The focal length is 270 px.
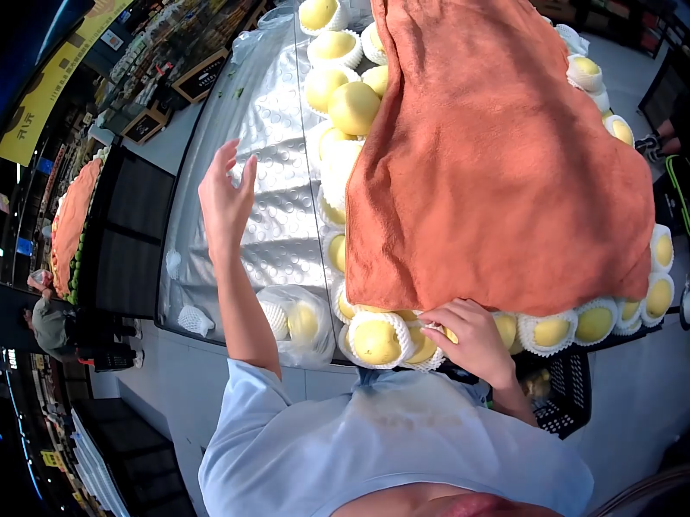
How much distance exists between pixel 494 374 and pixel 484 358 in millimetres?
33

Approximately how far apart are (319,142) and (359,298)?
251 mm

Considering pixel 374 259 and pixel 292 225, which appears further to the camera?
pixel 292 225

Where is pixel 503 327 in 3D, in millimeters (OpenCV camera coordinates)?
(233, 106, 332)

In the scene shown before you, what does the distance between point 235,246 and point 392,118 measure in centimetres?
26.4

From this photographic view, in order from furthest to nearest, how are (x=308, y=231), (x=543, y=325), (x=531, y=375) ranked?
(x=531, y=375), (x=308, y=231), (x=543, y=325)

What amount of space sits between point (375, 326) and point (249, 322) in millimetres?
185

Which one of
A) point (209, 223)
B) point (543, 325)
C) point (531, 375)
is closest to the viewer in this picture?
point (209, 223)

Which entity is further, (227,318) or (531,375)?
(531,375)

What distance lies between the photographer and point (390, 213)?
0.343 m

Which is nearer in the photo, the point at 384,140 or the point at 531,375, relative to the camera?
the point at 384,140

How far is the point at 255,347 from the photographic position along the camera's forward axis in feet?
1.146

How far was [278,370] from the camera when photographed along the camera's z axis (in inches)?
16.20

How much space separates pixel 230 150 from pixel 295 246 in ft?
0.943

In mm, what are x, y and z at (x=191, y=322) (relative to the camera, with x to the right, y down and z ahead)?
(-466, 194, 687)

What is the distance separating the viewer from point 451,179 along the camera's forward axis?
31.1 centimetres

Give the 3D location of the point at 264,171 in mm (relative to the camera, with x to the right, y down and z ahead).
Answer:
(-179, -188, 541)

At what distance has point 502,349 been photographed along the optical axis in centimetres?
30.2

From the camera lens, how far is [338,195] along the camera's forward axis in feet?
1.189

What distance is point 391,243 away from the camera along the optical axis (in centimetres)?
35.3

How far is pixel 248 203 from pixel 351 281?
17.8 cm

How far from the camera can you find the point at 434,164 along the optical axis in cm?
30.7

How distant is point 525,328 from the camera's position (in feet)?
1.102
